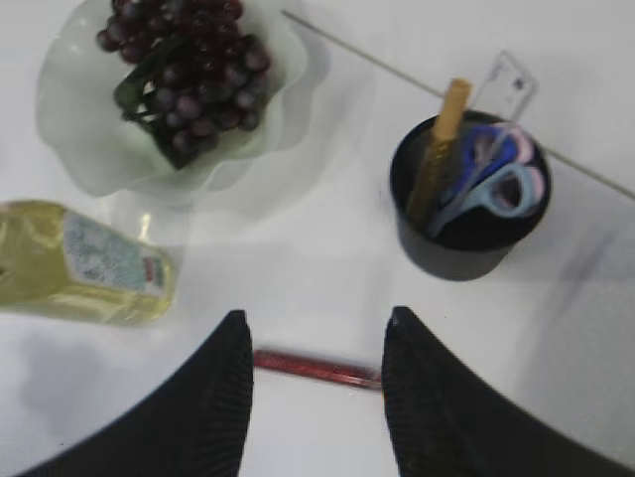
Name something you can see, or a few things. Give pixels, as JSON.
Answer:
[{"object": "clear ruler", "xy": [508, 83]}]

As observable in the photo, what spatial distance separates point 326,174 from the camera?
1.277 ft

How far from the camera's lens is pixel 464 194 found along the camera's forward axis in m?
0.289

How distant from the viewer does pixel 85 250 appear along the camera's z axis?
0.283 metres

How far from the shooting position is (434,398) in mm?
79

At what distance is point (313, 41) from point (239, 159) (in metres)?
0.133

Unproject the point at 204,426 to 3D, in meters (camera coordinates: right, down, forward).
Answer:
(-0.018, 0.032, 0.075)

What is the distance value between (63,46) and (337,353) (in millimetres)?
338

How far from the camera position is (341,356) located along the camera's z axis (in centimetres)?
34.5

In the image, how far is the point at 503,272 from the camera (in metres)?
0.341

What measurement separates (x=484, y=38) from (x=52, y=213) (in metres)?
0.342

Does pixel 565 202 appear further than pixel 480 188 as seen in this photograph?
Yes

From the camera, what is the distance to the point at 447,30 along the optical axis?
409 millimetres

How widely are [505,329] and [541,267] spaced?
5.0 cm

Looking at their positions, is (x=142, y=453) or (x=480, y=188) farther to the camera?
(x=480, y=188)

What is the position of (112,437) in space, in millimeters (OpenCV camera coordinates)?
(-29, 30, 68)

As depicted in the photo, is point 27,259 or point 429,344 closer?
point 429,344

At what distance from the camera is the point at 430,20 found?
16.33 inches
